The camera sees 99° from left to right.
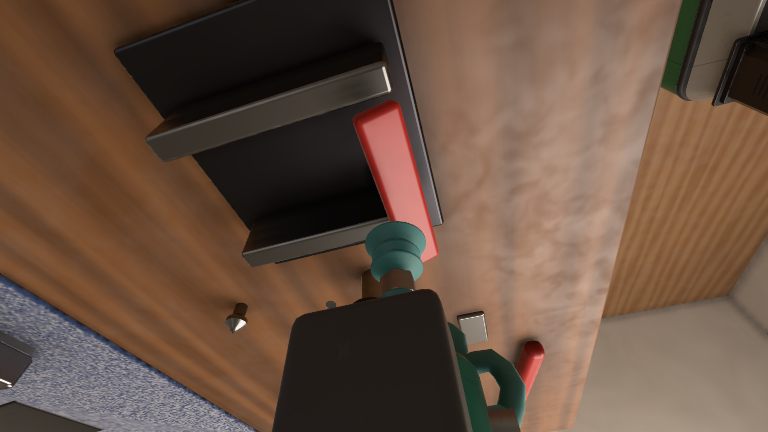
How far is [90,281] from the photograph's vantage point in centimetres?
29.9

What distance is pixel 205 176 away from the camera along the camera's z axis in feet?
0.766

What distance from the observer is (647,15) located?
0.589ft

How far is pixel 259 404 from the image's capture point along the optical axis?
490mm

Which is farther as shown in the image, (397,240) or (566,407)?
(566,407)

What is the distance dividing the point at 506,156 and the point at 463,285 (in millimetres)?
145

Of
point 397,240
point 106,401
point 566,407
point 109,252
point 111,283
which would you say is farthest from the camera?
point 566,407

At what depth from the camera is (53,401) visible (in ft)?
1.448

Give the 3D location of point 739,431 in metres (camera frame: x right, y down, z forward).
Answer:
(1.410, 0.855, 1.306)

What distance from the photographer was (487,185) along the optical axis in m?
0.249

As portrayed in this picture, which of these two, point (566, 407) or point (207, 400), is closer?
point (207, 400)

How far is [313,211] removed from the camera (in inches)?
9.31

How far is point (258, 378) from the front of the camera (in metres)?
0.436

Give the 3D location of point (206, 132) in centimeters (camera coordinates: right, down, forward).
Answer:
(-8.9, -4.2, 16.6)

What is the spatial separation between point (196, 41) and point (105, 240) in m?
0.195

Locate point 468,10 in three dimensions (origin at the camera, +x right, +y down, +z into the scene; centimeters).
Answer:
(4.5, -10.9, 17.4)

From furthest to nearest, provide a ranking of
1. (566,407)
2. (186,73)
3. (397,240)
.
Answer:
(566,407) > (186,73) > (397,240)

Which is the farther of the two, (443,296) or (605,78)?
(443,296)

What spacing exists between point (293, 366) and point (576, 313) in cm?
39.3

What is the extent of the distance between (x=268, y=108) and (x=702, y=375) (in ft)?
6.939

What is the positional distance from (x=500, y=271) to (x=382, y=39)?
23.2 centimetres

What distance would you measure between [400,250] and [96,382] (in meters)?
0.508

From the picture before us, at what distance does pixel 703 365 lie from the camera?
4.899ft
